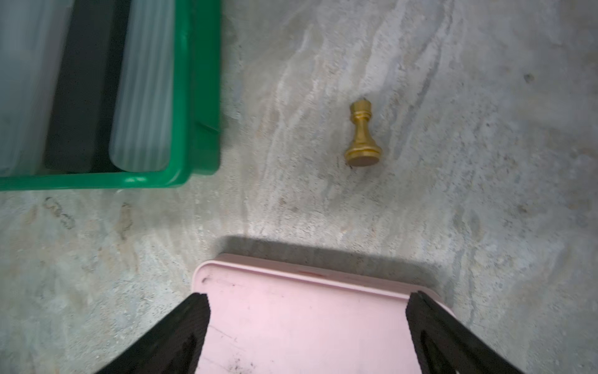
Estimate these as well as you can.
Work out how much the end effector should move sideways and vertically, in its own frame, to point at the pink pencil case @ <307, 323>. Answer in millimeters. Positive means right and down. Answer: 3, 90
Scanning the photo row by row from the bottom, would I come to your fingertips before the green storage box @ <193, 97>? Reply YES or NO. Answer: YES.
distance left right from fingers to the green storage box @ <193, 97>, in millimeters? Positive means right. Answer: -82
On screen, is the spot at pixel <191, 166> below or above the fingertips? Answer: Above.
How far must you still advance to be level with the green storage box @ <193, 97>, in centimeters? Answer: 10.1
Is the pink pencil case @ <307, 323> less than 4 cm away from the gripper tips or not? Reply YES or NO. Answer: NO.
